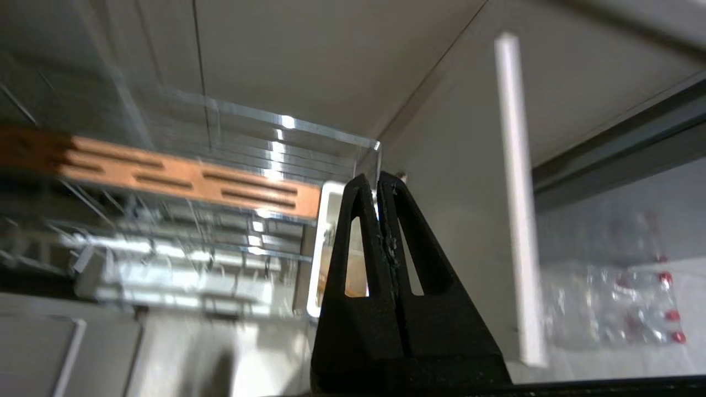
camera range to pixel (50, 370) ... 46.4 cm
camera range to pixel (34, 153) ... 38.2 cm
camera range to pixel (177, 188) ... 40.3 cm
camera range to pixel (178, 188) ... 40.3 cm
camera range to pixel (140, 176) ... 39.7 cm
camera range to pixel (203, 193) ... 40.4 cm
